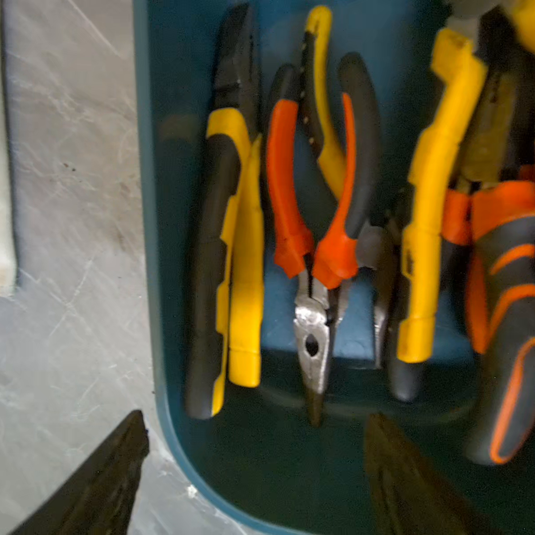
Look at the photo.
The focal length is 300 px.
Is the orange-handled pliers at <324, 279> within 4 centimetres of the gripper's fingertips in a straight line?
Answer:
No
Quick one: down or up in the image to get the gripper clear of the dark teal storage box at <276, 471>?
Answer:
up
Which direction should the gripper move sideways to give the dark teal storage box at <276, 471> a wide berth?
Answer:
left
Would advancing the gripper 3 centimetres along its pointing direction carry the fingertips beyond the point level with the dark teal storage box at <276, 471>?
Answer:
Yes
